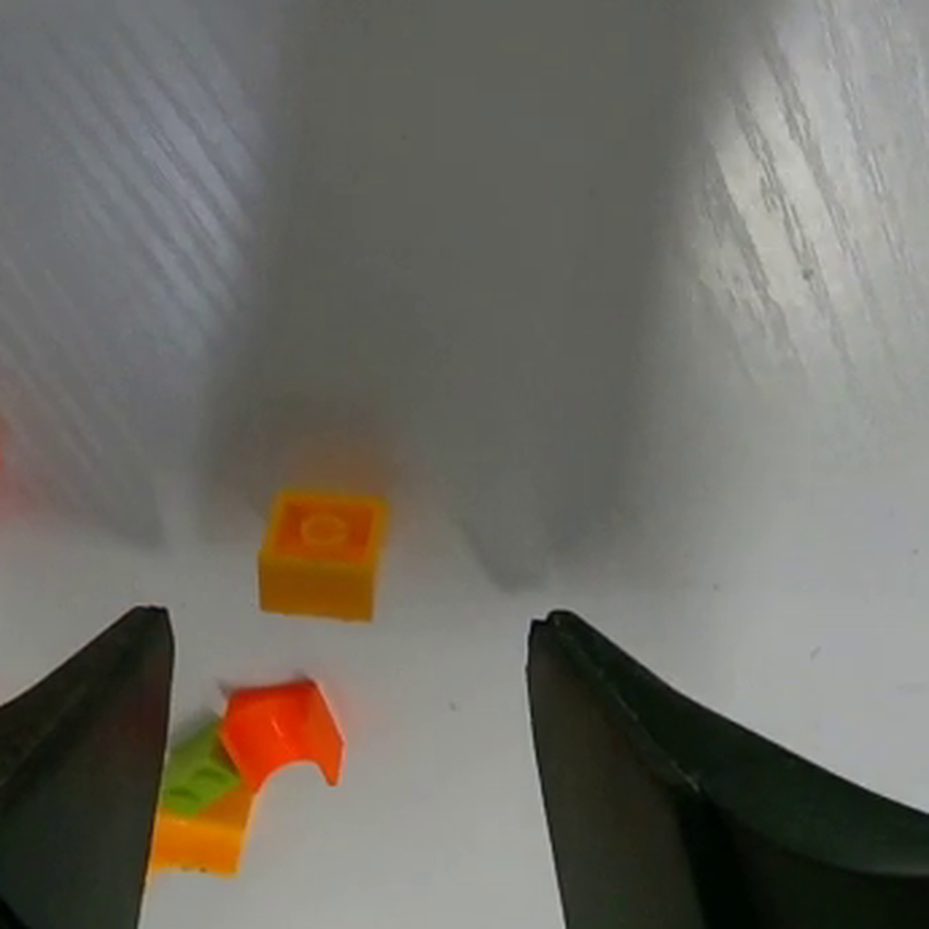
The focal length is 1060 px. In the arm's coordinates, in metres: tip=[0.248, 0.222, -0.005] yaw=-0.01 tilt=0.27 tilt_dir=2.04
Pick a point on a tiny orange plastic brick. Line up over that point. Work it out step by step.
Tiny orange plastic brick: at (321, 556)
Spot straight below the gripper: (347, 630)
Error right in the image ≈ -0.003 m
Error up in the image ≈ 0.012 m
Image right, in the arm's axes = (cos(yaw), sin(yaw)) = (cos(-0.01), sin(-0.01)) = (1.000, -0.010)
Image up, in the arm's axes = (-sin(yaw), cos(yaw)) = (0.010, 1.000)
Move = error right × image right + error up × image up = -0.003 × (1.000, -0.010) + 0.012 × (0.010, 1.000) = (-0.003, 0.012) m
Target = tip + move = (0.248, 0.222) + (-0.003, 0.012) = (0.245, 0.234) m
Length of the move = √((-0.003)² + 0.012²) = 0.012 m
Lined up already (within 0.02 m)? 0.012 < 0.02, so yes
